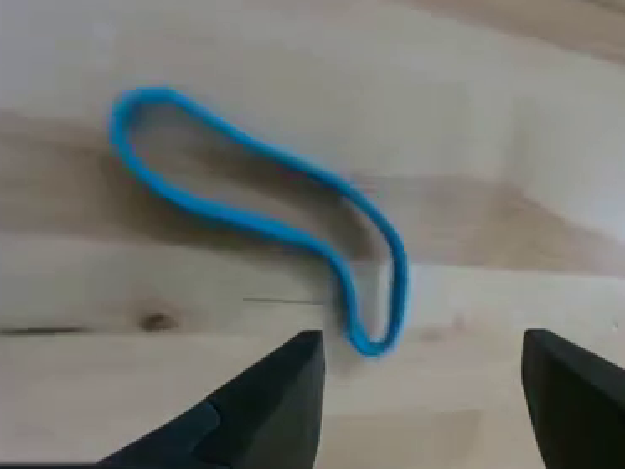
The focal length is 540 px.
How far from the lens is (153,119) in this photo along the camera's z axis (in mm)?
113

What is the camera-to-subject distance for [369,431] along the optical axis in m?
0.148

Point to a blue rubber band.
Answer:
[268,213]

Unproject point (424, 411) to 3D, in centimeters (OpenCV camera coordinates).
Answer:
(3.2, 5.1, 15.2)

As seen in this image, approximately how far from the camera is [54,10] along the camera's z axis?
0.342ft

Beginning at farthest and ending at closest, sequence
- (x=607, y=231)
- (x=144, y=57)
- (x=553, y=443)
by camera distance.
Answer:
(x=607, y=231), (x=144, y=57), (x=553, y=443)

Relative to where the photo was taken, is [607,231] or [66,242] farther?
[607,231]

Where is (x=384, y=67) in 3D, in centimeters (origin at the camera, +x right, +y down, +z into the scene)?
(1.6, -3.7, 12.2)

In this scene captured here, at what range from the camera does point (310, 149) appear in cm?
12.3

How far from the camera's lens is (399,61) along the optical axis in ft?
0.403

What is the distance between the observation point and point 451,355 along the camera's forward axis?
149mm

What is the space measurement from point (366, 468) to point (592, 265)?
0.296 feet

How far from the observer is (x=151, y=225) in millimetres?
118

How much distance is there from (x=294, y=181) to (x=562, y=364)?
6.9 cm

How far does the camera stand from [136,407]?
0.128 metres

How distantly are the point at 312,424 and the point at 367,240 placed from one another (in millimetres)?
53

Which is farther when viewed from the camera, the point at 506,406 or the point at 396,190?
the point at 506,406

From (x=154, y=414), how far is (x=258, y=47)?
0.280 feet
